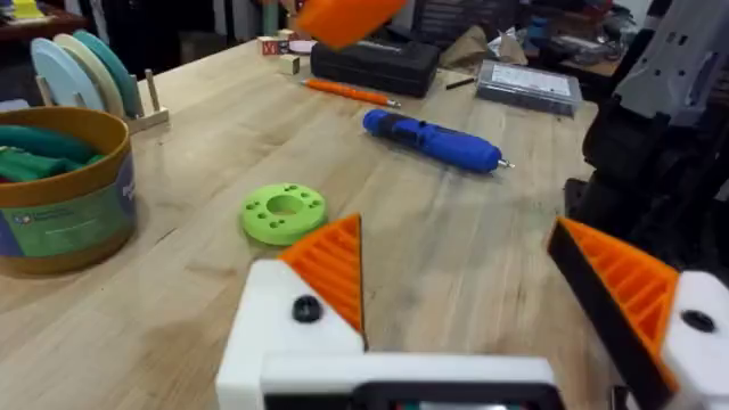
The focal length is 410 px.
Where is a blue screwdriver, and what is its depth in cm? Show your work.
Pixel: (433, 138)
Opposite edges: (364, 120), (508, 165)
Size in pixels = sqrt((508 - 364)^2 + (165 - 120)^2) = 151 px
True size ≈ 21.7 cm
Distance = focal length * true size / size in pixels = 410 * 21.7 / 151 = 58.9 cm
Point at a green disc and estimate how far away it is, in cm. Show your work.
Pixel: (283, 214)
Opposite edges: (241, 220), (326, 208)
Size in pixels = sqrt((326 - 241)^2 + (220 - 208)^2) = 86 px
True size ≈ 8.5 cm
Distance = focal length * true size / size in pixels = 410 * 8.5 / 86 = 40.5 cm
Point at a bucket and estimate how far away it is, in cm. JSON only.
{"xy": [68, 194], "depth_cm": 31.1}
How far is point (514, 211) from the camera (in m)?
0.505
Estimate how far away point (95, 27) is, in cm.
238.4
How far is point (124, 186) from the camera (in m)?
0.356
